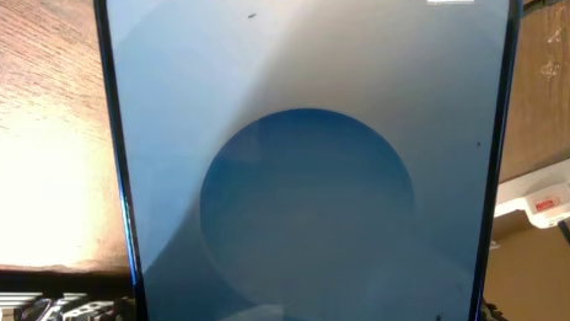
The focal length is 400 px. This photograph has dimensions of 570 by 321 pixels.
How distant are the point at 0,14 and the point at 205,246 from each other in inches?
5.27

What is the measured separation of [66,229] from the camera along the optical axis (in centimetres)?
33.2

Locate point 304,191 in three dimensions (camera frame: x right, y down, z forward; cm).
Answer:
(0.4, 0.6, 8.0)

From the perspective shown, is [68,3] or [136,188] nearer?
[136,188]

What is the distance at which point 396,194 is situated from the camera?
3.09 inches

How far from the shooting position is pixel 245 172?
80mm

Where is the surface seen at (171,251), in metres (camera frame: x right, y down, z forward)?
(-0.024, 0.019, 0.085)

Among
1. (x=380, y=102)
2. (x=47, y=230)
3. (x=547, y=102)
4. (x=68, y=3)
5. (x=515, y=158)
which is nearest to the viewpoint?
(x=380, y=102)

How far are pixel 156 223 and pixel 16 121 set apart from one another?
167 millimetres

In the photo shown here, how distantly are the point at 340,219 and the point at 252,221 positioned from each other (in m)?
0.018

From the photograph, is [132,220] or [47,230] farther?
[47,230]

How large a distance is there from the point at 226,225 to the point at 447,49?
54mm

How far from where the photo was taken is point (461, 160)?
2.99 inches

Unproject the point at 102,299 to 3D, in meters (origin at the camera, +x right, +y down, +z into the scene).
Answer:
(-0.209, 0.160, 0.466)

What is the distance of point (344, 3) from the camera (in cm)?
7.0

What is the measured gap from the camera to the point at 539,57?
0.241 metres

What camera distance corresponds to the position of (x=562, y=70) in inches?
10.16

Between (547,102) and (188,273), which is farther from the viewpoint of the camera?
(547,102)

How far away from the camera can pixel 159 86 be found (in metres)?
0.077

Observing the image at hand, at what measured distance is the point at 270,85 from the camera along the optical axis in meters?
0.075

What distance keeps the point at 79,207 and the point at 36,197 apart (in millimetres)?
30

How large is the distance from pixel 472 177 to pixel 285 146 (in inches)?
1.48

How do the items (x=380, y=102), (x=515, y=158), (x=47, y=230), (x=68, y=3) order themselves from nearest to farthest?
(x=380, y=102) → (x=68, y=3) → (x=47, y=230) → (x=515, y=158)
